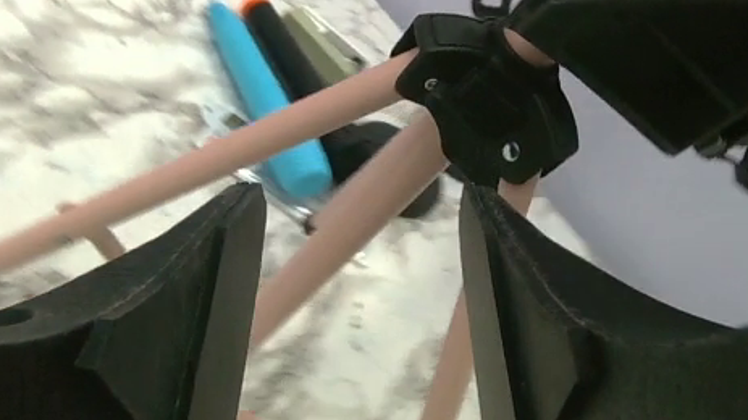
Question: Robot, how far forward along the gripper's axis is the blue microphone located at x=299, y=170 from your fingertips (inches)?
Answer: 8 in forward.

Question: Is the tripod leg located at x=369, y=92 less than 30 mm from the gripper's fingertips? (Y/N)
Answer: N.

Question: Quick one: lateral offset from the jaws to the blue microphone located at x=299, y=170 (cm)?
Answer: Around 6 cm to the left.

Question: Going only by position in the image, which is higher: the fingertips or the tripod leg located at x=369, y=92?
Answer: In the image, the tripod leg located at x=369, y=92 appears higher than the fingertips.

